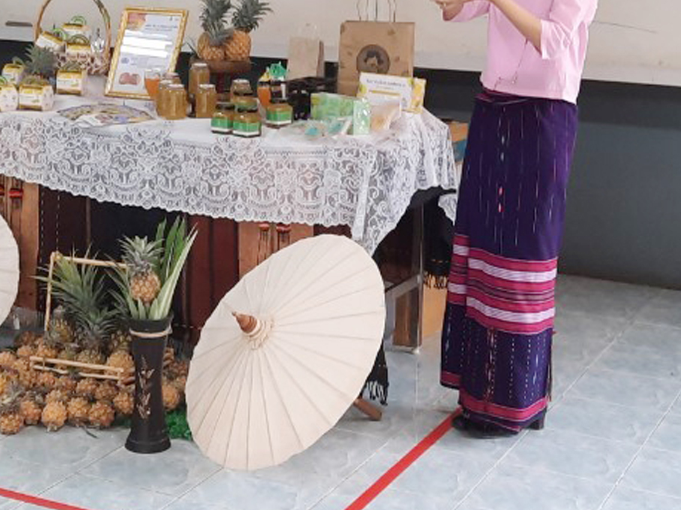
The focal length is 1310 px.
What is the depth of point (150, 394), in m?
3.766
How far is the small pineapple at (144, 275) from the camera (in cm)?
371.5
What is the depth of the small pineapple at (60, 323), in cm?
435.9
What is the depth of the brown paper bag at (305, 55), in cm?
464.5
